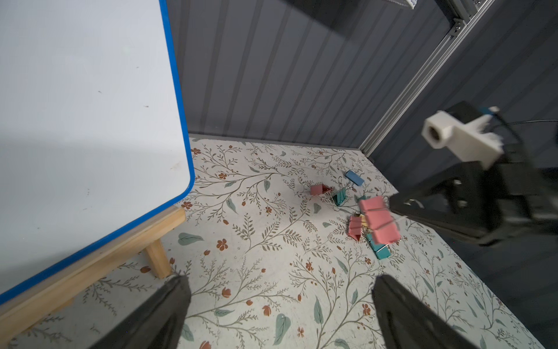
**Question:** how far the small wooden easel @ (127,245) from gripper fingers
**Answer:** Approximately 5.3 inches.

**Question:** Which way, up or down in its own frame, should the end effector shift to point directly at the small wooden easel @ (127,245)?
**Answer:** Down.

